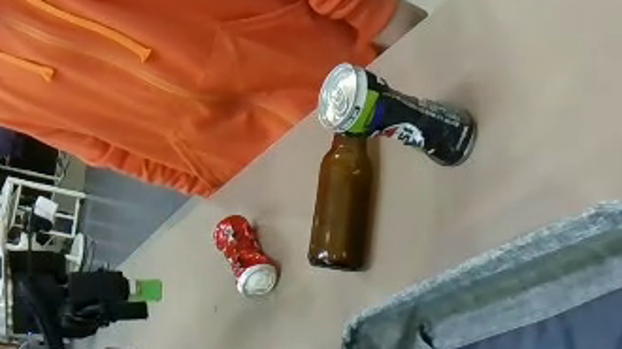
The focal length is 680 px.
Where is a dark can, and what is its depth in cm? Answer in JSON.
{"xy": [359, 104], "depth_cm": 51.8}
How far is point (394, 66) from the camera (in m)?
0.693
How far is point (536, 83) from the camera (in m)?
0.518
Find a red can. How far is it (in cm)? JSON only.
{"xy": [236, 240], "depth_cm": 86.0}
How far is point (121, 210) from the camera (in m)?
5.162
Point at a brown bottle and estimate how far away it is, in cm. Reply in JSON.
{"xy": [342, 221], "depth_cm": 66.6}
